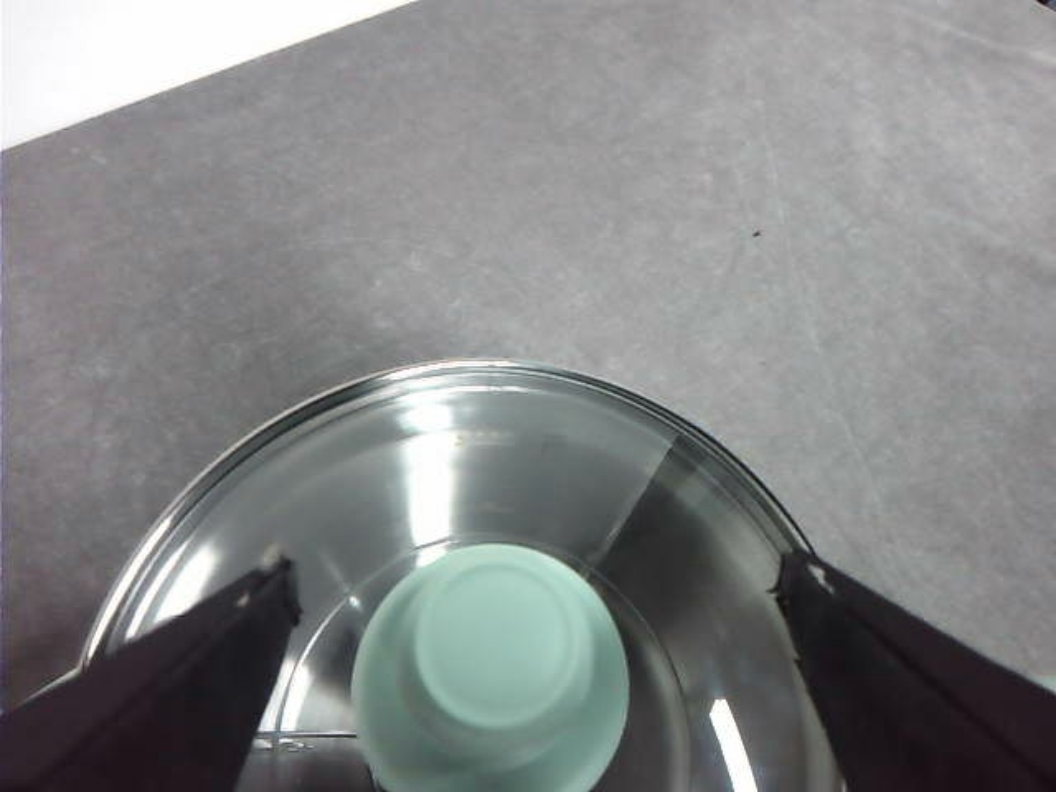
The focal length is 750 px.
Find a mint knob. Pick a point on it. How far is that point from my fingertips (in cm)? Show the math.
Where the fingertips would meet: at (546, 576), depth ≈ 12.3 cm
Mint knob: at (490, 659), depth ≈ 11.7 cm
Forward = object depth - fingertip depth = 11.7 - 12.3 = -0.6 cm
Right of the fingertips ≈ -0.9 cm
Down from the fingertips ≈ 1.1 cm
Straight-line distance = √(forward² + right² + down²) = √((-0.6)² + (-0.9)² + 1.1²) = 1.5 cm
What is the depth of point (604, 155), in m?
0.451
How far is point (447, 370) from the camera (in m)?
0.185
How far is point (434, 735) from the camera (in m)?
0.117
